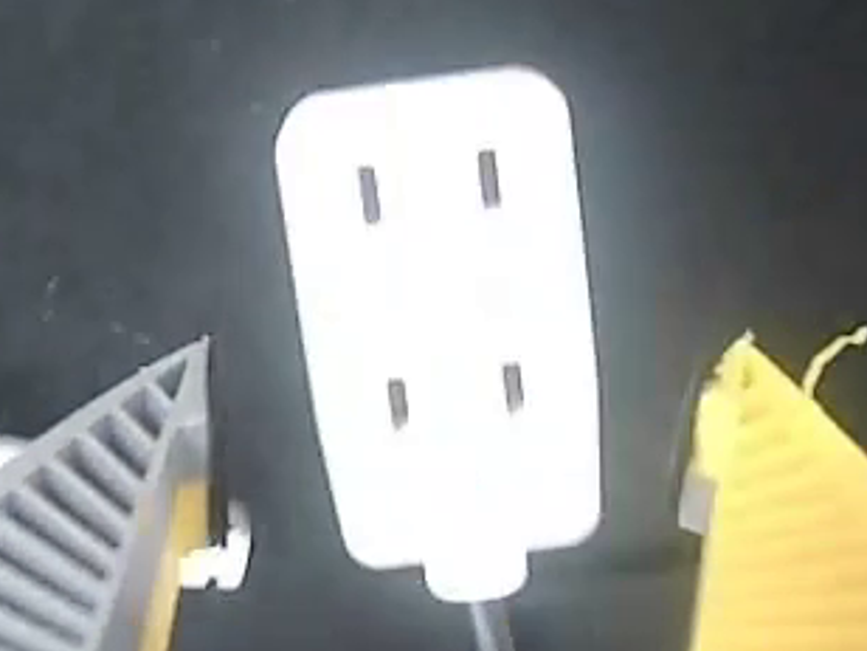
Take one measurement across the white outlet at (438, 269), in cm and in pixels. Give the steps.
True size ≈ 5.4 cm
Endpoints: (414, 80), (482, 600)
Size in pixels = √((482 - 414)² + (600 - 80)²) = 524 px
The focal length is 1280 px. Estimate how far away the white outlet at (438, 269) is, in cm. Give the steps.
Distance = focal length · true size / size in pixels = 1280 · 5.4 / 524 = 13.2 cm
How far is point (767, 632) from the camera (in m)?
0.091
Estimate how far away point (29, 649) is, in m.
0.090
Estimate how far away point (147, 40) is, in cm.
14.3
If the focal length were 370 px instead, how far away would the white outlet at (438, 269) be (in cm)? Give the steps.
Distance = focal length · true size / size in pixels = 370 · 5.4 / 524 = 3.8 cm
